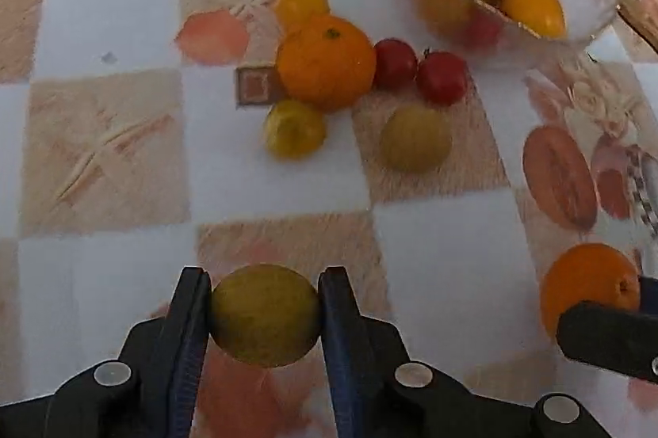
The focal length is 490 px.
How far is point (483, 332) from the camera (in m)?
0.156
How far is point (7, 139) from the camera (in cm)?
17.0
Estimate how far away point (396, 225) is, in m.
0.171
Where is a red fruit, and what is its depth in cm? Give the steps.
Pixel: (394, 56)
Opposite edges: (395, 90), (396, 39)
Size in pixels = √((396 − 395)² + (90 − 39)²) = 51 px
Physical size ≈ 2.0 cm
Distance from the camera = focal length × physical size / size in pixels = 490 × 2.0 / 51 = 19.2 cm
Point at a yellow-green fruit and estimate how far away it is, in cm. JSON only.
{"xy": [266, 317], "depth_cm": 10.4}
